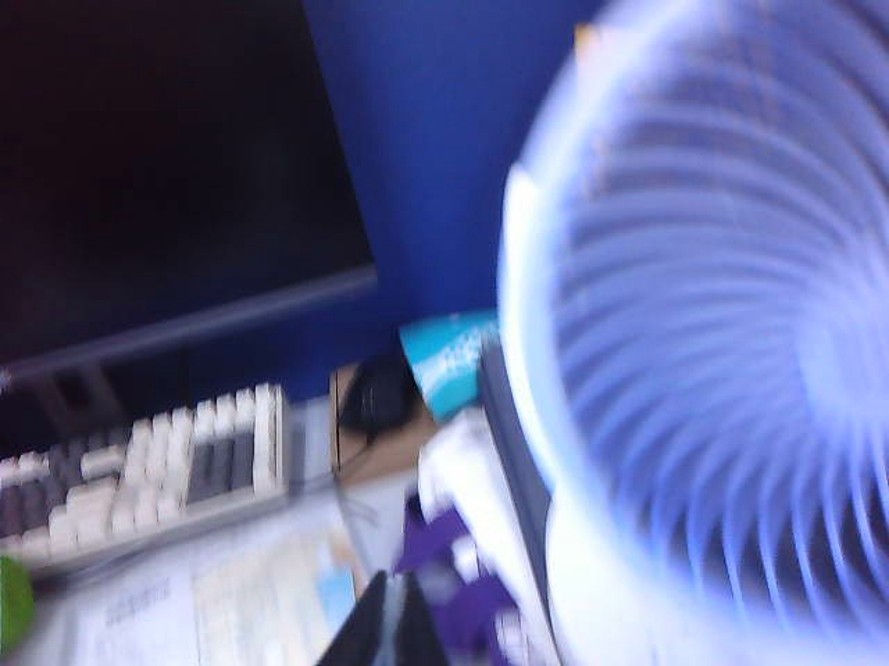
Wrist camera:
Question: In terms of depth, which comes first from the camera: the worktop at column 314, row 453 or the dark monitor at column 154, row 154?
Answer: The dark monitor is nearer the lens.

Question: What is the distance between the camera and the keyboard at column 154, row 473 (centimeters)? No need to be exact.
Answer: Looks like 58 centimeters.

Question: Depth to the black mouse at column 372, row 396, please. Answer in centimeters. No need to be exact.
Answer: Somewhere near 60 centimeters.

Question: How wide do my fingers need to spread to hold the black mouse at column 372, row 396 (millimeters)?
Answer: About 78 millimeters across.

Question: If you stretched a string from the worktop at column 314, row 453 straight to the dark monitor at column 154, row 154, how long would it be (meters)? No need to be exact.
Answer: Estimated: 0.30 meters.

